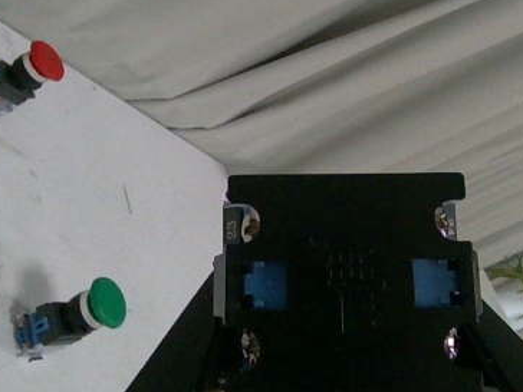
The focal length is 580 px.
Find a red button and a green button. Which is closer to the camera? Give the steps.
Red button: at (45, 61), depth: about 48.0 cm
Green button: at (107, 299), depth: about 40.7 cm
Compare the depths: 40.7 < 48.0
Closer: green button
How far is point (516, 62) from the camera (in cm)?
91.2
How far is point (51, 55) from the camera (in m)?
0.490
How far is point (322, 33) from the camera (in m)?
0.739
